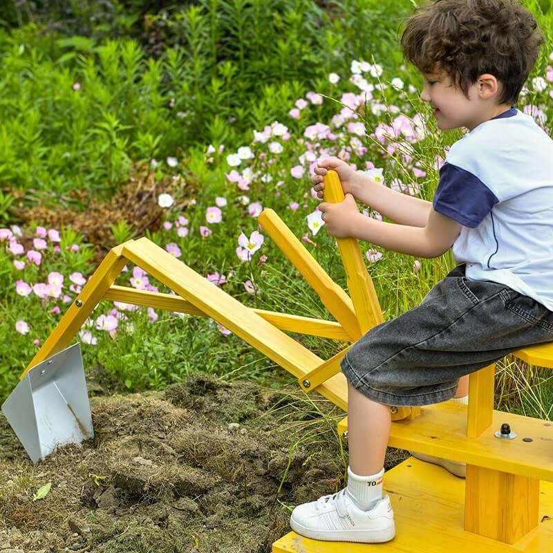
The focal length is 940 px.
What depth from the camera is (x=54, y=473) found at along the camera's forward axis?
2.90 meters

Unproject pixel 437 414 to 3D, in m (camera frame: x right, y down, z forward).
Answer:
(0.41, 0.35, 2.39)

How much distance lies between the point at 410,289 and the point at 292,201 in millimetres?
1232

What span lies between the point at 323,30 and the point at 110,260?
12.3 feet

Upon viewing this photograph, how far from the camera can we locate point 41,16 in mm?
8562

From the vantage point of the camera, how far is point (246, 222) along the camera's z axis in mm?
4418

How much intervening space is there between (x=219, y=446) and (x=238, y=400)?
359mm

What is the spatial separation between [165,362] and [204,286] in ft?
2.67

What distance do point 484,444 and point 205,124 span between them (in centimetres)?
365

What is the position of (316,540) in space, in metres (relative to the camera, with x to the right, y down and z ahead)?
(0.10, 0.66, 2.32)

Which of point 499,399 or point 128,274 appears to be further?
point 128,274

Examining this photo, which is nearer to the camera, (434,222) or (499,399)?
(434,222)

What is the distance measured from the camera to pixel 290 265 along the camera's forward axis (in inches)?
156

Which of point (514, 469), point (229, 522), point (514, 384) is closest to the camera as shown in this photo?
point (514, 469)

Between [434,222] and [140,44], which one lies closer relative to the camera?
[434,222]

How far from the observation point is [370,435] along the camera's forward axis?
7.36ft

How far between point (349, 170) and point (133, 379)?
141cm

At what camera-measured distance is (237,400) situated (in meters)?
3.27

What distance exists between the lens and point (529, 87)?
3.94 m

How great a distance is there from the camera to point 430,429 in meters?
2.29

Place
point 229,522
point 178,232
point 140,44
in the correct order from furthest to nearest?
point 140,44, point 178,232, point 229,522

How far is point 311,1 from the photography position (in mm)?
6430

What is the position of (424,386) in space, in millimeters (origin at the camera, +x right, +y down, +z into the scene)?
(354, 265, 2252)
